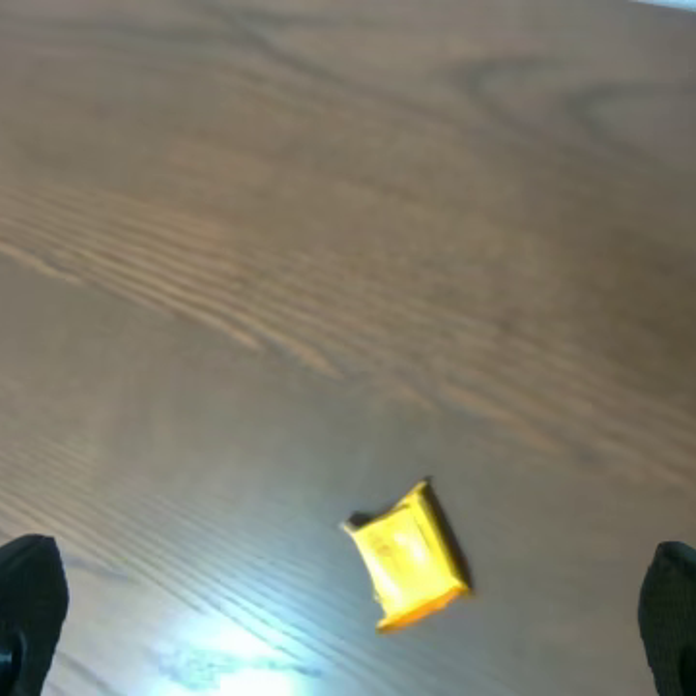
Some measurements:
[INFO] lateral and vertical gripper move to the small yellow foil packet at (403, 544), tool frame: right by 1 inch, down by 8 inches
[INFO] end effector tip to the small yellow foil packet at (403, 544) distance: 12 inches
